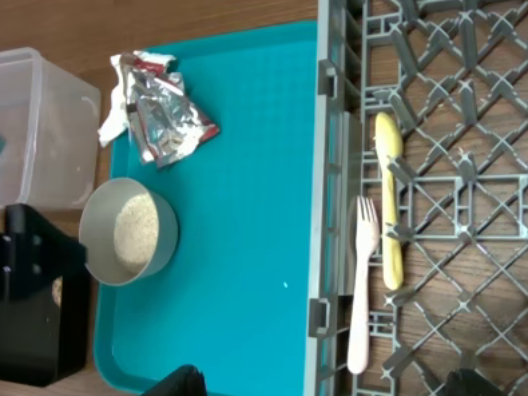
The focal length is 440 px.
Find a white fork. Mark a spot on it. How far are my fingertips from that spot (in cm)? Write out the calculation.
Where the fingertips would meet: pixel (322, 390), depth: about 9.5 cm
White fork: pixel (368, 217), depth: about 38.8 cm
Forward = object depth - fingertip depth = 38.8 - 9.5 = 29.3 cm
Right of the fingertips: about 4.0 cm
Down from the fingertips: about -4.6 cm
Total distance = sqrt(forward^2 + right^2 + down^2) = sqrt(29.3^2 + 4.0^2 + (-4.6)^2) = 29.9 cm
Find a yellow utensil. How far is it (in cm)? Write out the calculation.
Position in the image: (388, 138)
Edges: (387, 113), (397, 288)
Size in pixels = sqrt((397 - 387)^2 + (288 - 113)^2) = 175 px
True size: about 15.5 cm
Distance = focal length * true size / size in pixels = 440 * 15.5 / 175 = 39.0 cm
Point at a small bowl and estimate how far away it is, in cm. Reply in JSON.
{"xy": [106, 204], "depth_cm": 50.7}
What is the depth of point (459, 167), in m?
0.360
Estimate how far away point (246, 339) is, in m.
0.460
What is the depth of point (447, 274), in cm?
37.9
